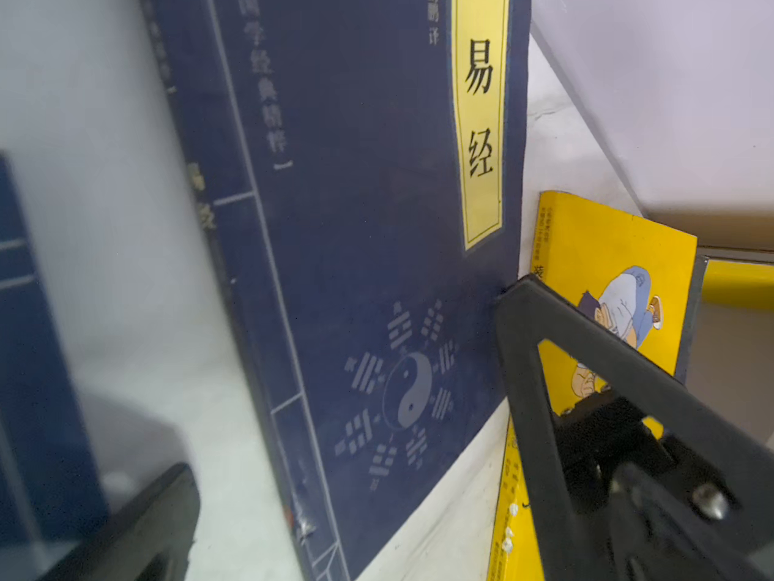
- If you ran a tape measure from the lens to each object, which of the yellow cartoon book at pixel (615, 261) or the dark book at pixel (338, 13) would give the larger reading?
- The yellow cartoon book.
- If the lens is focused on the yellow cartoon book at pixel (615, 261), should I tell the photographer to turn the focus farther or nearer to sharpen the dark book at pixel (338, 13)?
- Nearer.
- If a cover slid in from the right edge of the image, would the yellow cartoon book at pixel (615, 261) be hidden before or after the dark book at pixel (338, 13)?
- Before.
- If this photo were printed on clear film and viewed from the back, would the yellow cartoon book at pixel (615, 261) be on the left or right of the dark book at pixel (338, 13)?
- Left.
